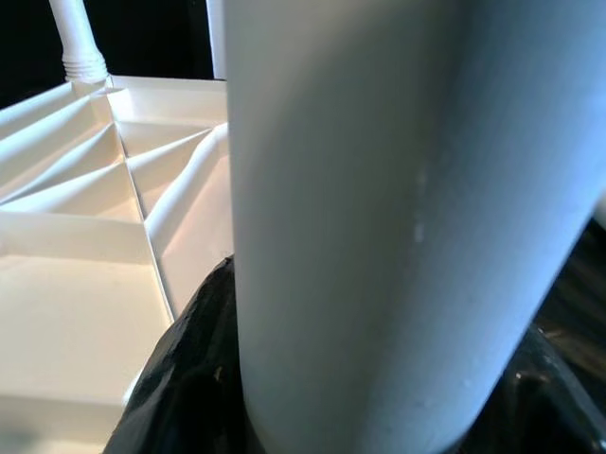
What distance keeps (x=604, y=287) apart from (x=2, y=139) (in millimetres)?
509

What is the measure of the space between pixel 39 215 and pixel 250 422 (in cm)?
24.1

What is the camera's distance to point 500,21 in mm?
40

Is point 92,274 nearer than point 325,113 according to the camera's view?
No

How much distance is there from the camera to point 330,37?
0.044 meters

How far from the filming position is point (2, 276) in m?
0.230

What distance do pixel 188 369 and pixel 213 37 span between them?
62.8 cm

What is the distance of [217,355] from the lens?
0.199 ft

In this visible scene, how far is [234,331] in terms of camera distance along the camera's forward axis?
0.065 metres

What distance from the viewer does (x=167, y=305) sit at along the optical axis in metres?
0.212

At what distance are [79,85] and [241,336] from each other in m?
0.492

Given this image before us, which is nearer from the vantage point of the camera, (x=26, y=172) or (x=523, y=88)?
(x=523, y=88)

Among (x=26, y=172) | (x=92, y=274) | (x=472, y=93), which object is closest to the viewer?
(x=472, y=93)

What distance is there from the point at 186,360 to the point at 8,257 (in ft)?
0.824

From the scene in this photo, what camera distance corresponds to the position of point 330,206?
5.1cm

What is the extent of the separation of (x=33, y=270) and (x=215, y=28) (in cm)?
48.4

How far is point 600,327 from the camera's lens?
0.235 metres

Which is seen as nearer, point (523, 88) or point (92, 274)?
point (523, 88)

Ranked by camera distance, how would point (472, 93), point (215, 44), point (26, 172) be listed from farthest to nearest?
point (215, 44) > point (26, 172) > point (472, 93)

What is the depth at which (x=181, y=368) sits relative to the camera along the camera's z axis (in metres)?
0.059

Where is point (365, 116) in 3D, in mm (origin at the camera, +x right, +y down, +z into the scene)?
(7, -13, 46)

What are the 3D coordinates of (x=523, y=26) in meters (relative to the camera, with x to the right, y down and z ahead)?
(0.023, -0.021, 0.040)

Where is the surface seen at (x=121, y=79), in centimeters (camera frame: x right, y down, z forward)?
(-22.6, -17.8, 47.4)
